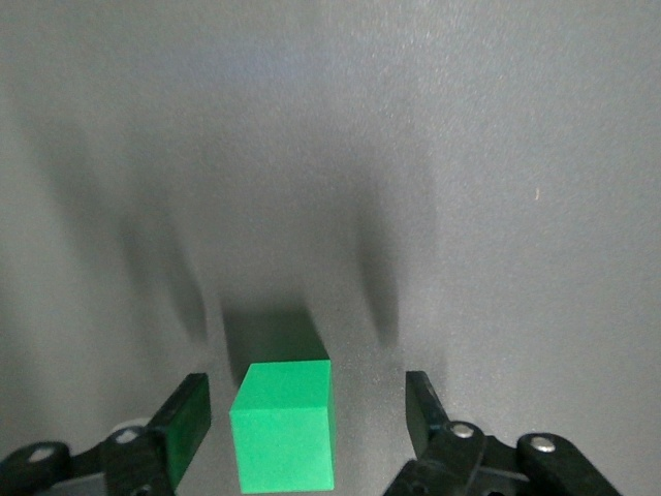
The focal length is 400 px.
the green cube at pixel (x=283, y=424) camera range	0.137 m.
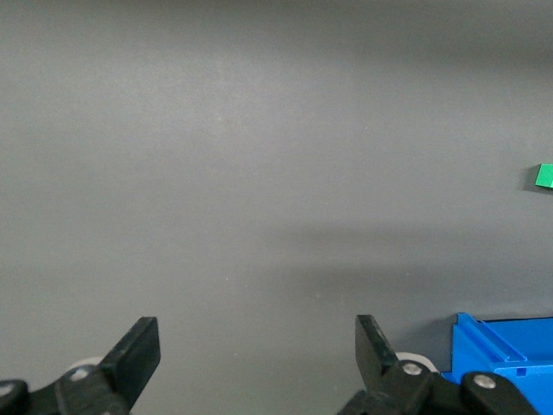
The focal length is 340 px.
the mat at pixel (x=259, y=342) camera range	0.595 m.
